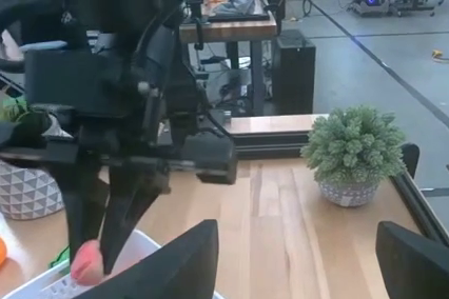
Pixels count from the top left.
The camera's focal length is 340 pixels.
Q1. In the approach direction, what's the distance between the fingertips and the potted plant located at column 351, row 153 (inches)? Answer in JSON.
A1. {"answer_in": 13.9}

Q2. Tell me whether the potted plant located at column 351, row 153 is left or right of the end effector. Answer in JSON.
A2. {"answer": "right"}

